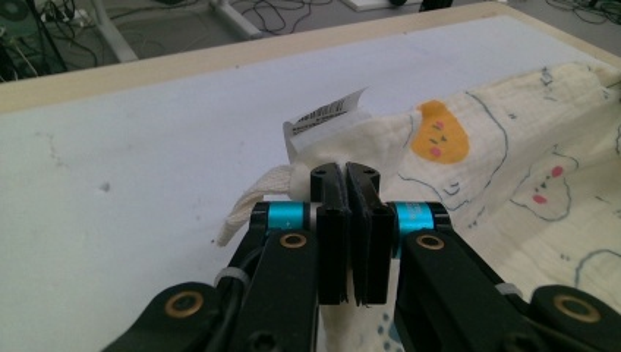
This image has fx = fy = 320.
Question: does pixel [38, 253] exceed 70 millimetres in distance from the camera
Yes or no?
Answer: Yes.

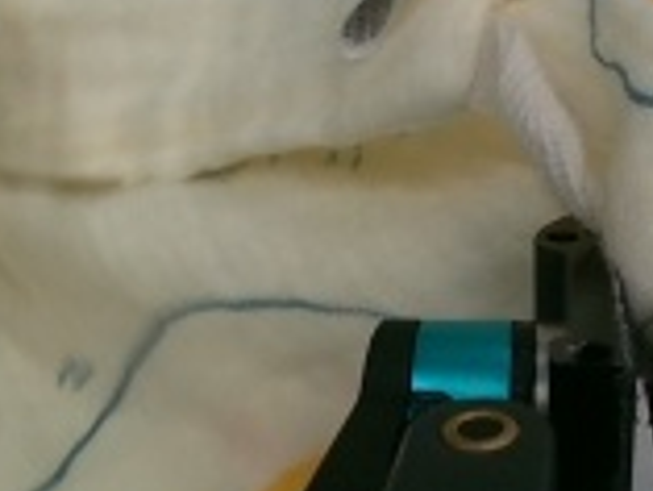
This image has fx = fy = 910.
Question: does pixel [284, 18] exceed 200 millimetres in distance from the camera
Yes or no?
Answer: No.

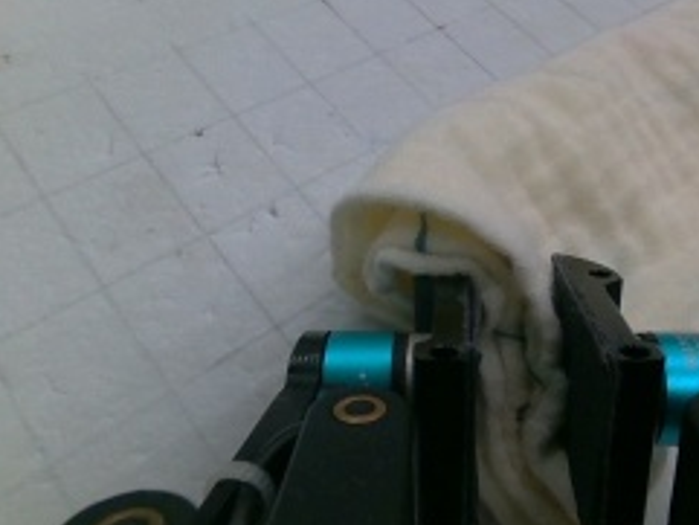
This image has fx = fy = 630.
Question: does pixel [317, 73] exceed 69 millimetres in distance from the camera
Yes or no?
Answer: Yes.

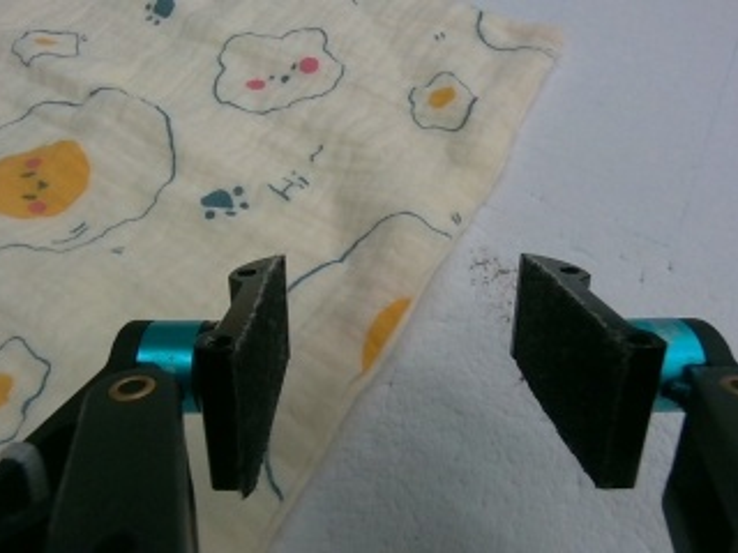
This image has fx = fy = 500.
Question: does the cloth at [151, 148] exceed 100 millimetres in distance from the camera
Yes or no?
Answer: Yes.

